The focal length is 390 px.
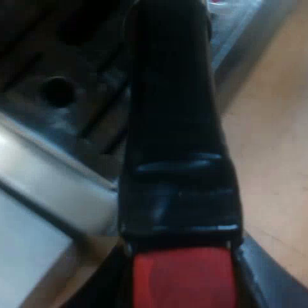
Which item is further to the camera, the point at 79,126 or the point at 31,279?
the point at 79,126

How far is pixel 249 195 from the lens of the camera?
0.810ft

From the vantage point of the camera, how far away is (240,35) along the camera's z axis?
23.3 centimetres

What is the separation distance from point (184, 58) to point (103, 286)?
6.2 cm

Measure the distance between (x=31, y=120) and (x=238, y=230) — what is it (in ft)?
0.46

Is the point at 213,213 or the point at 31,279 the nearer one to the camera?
the point at 213,213

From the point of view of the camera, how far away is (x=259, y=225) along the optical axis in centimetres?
23.9

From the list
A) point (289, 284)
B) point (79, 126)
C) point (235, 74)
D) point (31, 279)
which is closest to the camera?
point (289, 284)

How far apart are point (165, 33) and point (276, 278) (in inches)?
2.81

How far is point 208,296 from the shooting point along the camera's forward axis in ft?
0.27

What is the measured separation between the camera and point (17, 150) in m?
0.19

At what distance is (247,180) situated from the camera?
9.90 inches

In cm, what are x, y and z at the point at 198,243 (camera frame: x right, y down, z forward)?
(1.0, 2.0, 8.4)

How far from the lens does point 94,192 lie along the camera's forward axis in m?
0.18

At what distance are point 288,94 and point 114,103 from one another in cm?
14.4

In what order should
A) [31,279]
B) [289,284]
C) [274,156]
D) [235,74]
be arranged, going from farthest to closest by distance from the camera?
[274,156]
[235,74]
[31,279]
[289,284]

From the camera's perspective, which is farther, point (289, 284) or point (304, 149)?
point (304, 149)

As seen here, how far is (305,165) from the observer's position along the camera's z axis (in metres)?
0.26

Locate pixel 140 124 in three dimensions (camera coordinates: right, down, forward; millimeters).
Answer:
(-3, -7, 98)

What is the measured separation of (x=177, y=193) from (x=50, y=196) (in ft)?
0.36

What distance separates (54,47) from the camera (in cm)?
21.6

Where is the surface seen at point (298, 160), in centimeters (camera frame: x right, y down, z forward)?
(9.7, 0.4, 26.1)

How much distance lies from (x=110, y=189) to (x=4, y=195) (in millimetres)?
49
